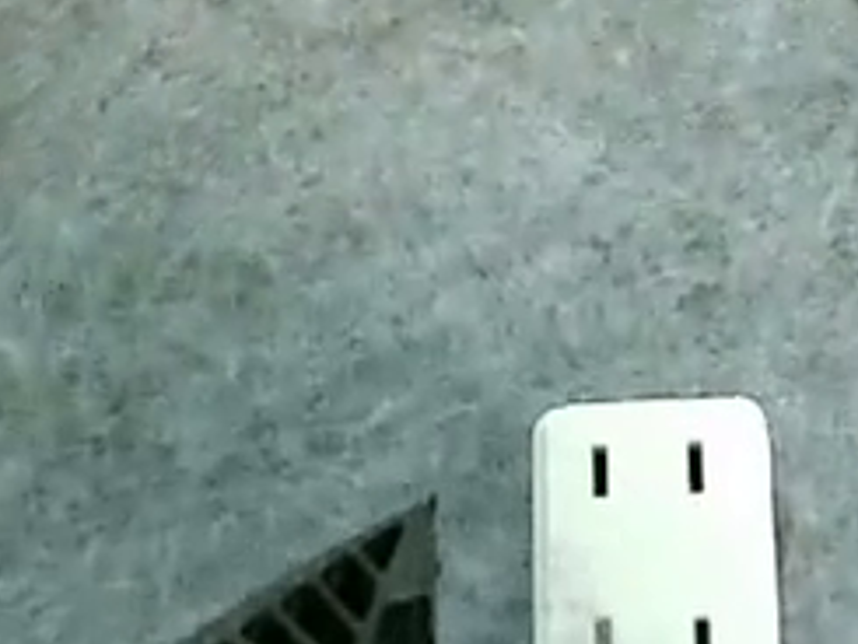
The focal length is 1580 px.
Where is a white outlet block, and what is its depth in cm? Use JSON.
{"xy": [649, 607], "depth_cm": 18.9}
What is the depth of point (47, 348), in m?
0.25
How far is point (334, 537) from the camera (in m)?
0.22
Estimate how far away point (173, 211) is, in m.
0.25
